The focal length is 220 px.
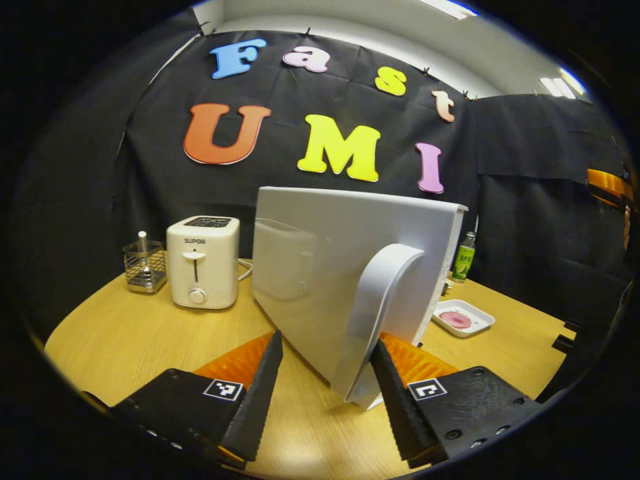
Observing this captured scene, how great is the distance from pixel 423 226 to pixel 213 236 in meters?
0.289

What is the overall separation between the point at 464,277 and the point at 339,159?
67.4 centimetres

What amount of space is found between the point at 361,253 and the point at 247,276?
40.3cm

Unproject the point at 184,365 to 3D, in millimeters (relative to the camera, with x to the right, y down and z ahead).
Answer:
(-166, 169, 173)

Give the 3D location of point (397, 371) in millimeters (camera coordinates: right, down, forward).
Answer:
(37, 73, 81)

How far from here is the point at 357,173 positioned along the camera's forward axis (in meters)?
0.794

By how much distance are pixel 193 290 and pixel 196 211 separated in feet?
1.474

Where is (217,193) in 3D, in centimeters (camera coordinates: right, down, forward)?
(-34.7, -17.9, 64.2)

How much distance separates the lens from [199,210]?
0.631 metres

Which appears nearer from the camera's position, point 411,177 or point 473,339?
point 473,339

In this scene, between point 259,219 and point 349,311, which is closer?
point 349,311

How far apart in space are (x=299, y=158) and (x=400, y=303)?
71.8 cm

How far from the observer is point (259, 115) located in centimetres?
63.3

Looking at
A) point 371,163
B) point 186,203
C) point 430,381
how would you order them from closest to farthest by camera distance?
point 430,381, point 186,203, point 371,163

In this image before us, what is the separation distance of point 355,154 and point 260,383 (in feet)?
2.810

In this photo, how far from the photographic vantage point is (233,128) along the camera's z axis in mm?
615

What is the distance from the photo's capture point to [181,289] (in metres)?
0.287

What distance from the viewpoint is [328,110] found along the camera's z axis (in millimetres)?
708

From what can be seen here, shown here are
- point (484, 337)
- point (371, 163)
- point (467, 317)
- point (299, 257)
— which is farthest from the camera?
point (371, 163)

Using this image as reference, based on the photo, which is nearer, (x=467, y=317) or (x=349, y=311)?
(x=349, y=311)

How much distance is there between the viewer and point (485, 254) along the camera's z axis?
2.990 feet

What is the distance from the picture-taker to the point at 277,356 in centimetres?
11.3

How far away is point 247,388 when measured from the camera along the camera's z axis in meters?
0.067
